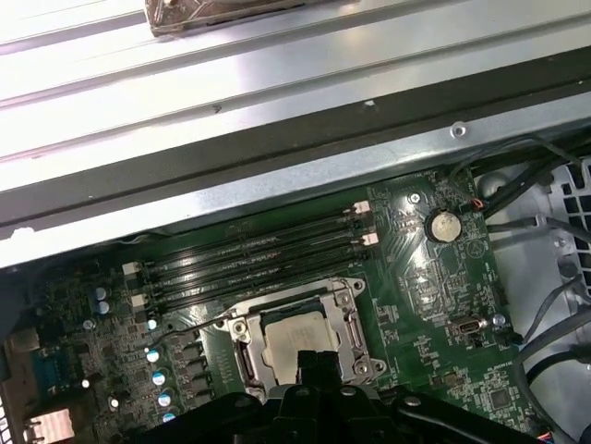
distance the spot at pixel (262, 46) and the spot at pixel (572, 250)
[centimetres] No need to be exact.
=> 27 cm
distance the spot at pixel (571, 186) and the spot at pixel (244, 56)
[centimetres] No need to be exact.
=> 25 cm
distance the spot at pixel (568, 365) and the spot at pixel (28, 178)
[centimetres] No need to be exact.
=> 41 cm
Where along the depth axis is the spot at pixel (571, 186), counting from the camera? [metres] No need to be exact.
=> 0.25 m
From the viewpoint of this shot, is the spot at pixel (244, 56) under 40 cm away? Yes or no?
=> Yes
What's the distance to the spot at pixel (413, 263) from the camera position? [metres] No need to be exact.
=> 0.25 m
